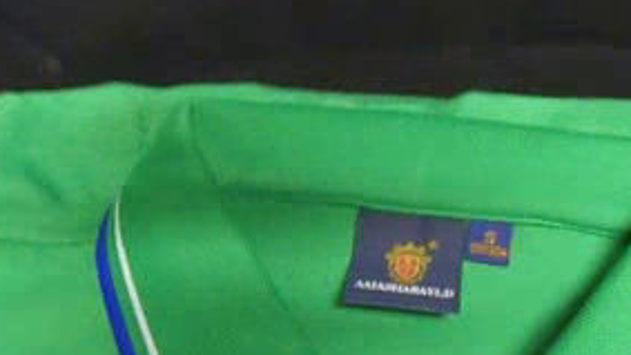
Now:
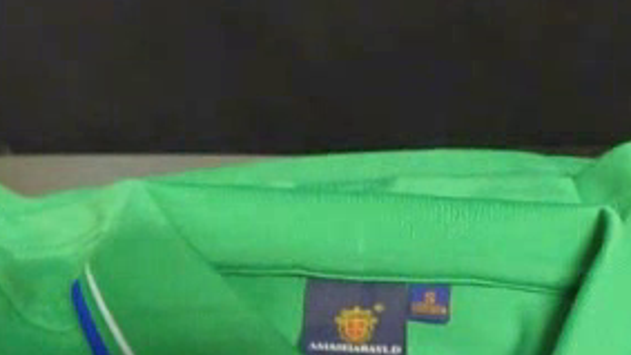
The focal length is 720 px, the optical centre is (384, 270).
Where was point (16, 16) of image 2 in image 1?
out of view
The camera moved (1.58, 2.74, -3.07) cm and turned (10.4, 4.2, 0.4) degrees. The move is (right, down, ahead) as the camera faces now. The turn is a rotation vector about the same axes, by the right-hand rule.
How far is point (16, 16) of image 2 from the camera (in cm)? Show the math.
In image 1: out of view, so can't triangulate
Estimated depth ~ 59.8 cm
